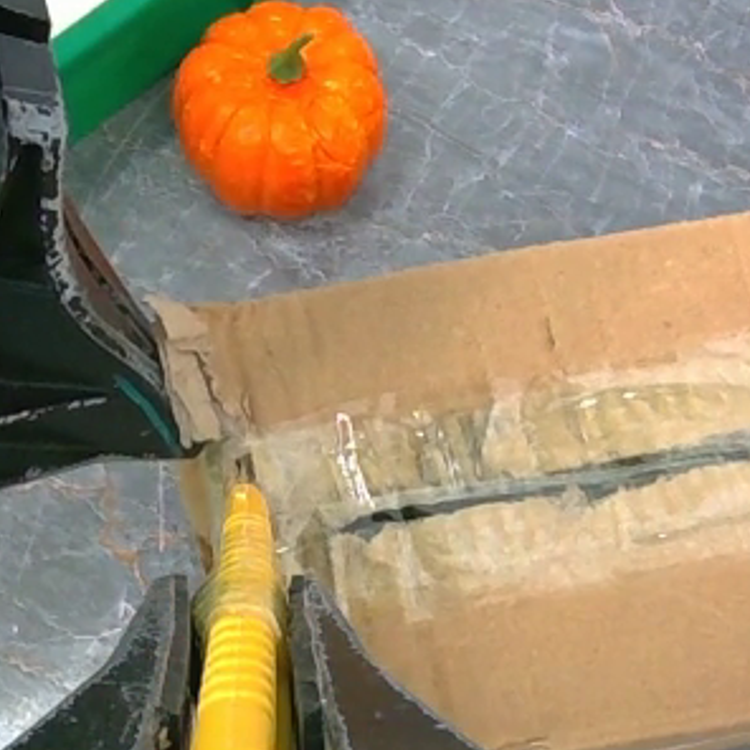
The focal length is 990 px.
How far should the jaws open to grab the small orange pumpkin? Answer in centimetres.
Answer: 7.6
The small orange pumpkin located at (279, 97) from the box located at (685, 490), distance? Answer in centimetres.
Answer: 20.8
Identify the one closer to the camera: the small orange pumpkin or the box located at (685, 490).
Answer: box
